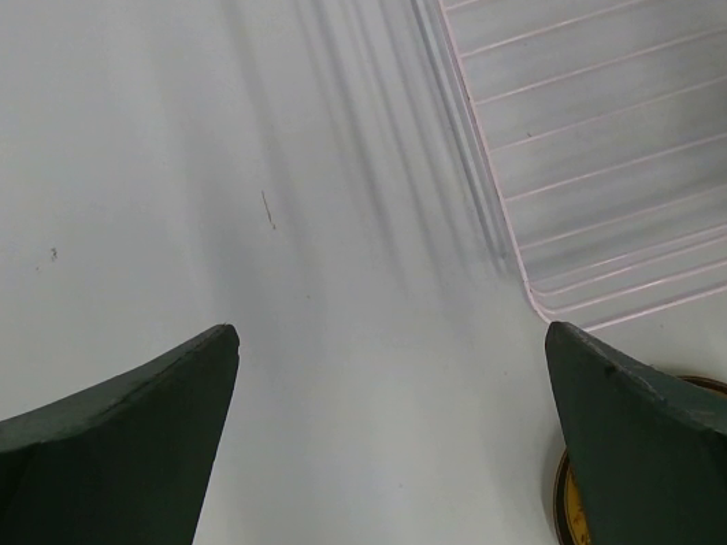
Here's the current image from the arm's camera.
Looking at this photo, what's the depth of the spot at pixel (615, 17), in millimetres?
319 mm
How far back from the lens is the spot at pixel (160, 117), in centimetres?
33.8 cm
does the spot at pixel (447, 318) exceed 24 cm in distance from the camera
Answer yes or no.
yes
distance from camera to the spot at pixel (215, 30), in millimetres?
335 mm
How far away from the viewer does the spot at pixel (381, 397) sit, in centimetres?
33.1 cm
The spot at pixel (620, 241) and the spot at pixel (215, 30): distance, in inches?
11.2 in
